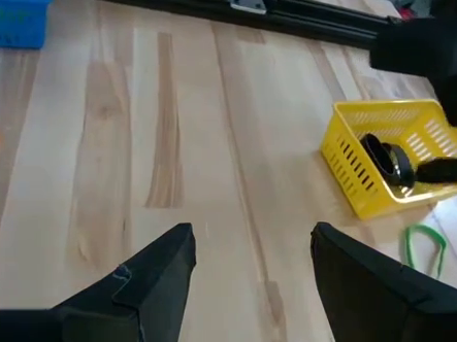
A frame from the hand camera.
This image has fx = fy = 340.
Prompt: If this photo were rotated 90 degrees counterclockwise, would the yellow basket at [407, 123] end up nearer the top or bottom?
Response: top

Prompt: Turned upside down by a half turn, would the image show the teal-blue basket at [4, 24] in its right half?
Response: yes

